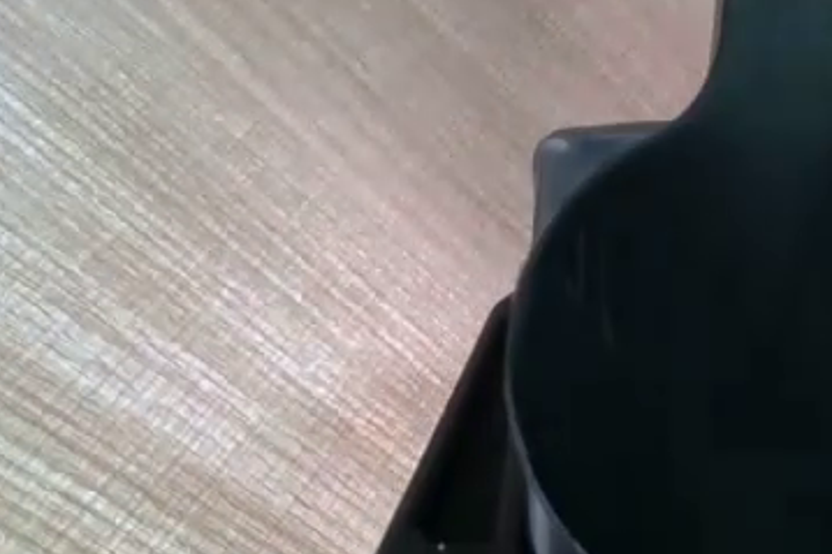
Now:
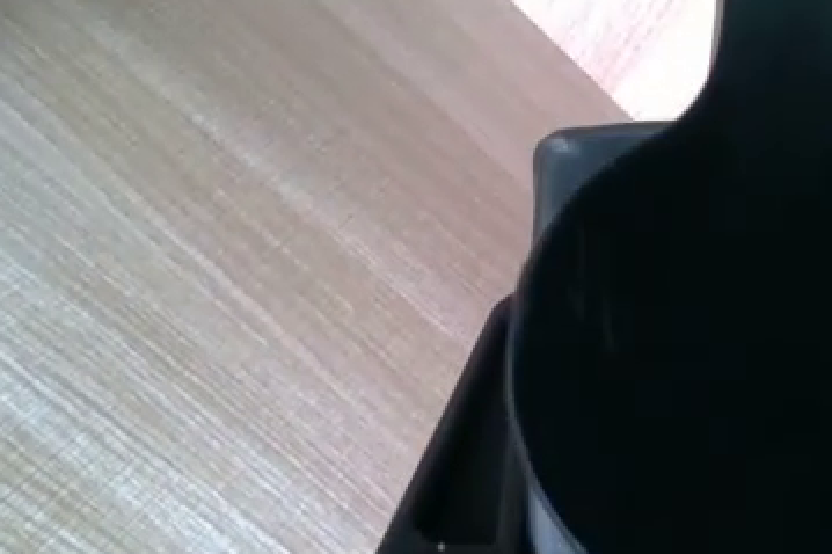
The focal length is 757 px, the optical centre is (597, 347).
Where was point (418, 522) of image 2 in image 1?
on the gripper
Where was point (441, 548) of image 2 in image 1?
on the gripper
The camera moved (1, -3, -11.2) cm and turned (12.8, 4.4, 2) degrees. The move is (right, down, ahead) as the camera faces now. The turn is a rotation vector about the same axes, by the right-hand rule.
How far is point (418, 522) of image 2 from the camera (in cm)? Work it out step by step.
Match in image 1: it moves with the camera, so can't triangulate
Estimated depth ≈ 8.5 cm
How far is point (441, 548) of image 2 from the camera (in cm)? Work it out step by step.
Match in image 1: it moves with the camera, so can't triangulate
Estimated depth ≈ 8.2 cm
